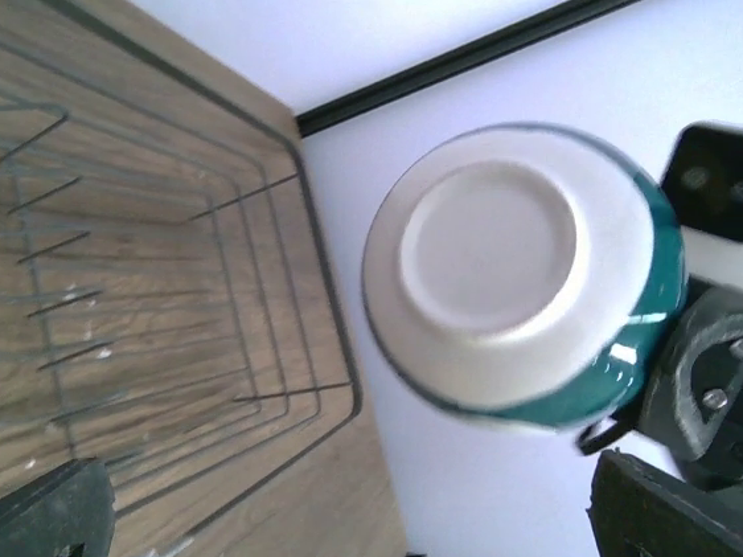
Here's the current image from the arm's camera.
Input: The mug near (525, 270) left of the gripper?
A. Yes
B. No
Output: B
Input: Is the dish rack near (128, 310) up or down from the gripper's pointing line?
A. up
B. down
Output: B
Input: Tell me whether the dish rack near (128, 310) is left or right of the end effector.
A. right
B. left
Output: B
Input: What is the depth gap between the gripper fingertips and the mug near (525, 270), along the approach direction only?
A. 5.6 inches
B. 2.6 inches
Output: B
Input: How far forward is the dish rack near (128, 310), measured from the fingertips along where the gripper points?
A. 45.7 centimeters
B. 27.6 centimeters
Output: B
